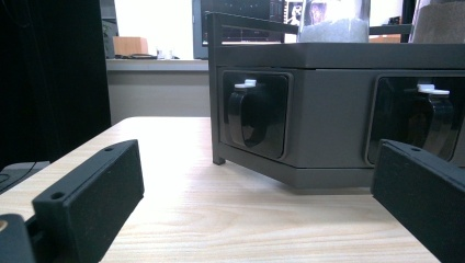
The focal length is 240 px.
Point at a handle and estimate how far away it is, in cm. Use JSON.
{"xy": [249, 115], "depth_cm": 23.1}
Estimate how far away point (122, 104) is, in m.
1.632
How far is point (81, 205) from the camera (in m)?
0.061
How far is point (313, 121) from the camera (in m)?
0.209
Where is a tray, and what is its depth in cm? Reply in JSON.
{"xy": [330, 122], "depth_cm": 21.1}
